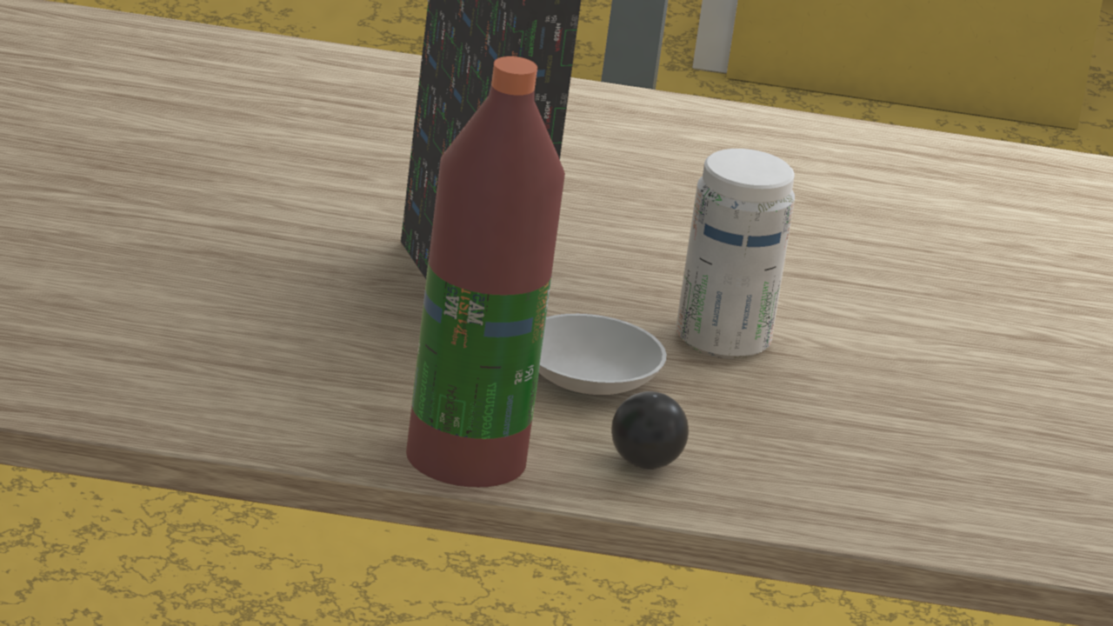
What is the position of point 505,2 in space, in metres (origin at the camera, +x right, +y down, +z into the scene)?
(-0.037, -0.229, 2.975)

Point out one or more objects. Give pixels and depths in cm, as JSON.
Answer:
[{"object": "bowl", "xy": [598, 354], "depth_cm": 309.1}, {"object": "bottle", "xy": [487, 289], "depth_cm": 282.0}]

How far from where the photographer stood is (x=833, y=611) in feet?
14.18

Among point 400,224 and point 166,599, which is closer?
point 400,224

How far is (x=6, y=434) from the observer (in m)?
2.89

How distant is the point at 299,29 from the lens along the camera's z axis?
556.6cm

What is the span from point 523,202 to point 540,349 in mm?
134

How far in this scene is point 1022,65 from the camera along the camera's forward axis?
218.08 inches

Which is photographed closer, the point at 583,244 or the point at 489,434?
the point at 489,434

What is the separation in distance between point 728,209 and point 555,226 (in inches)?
10.51

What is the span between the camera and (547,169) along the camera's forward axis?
2803 millimetres

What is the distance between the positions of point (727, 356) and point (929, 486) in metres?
0.22

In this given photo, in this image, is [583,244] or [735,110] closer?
[583,244]

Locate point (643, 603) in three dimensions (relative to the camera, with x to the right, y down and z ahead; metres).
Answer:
(0.093, 0.309, 4.290)

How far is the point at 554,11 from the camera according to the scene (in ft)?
9.72

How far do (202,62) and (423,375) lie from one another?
71.7cm

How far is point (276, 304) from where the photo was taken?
3111mm

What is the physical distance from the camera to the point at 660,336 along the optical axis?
3.14m
